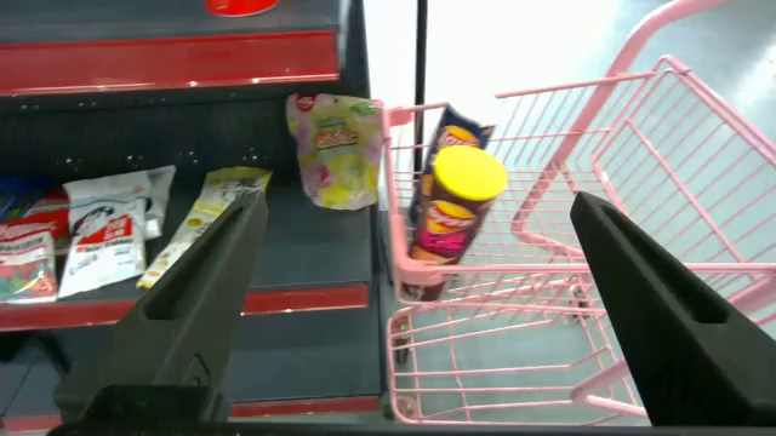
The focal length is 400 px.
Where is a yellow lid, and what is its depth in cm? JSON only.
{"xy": [469, 173], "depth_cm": 36.8}
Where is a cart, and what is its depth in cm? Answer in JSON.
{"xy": [505, 355], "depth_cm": 110.8}
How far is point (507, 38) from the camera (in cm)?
245.8
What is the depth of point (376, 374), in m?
0.934
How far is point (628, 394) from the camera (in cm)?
104.0
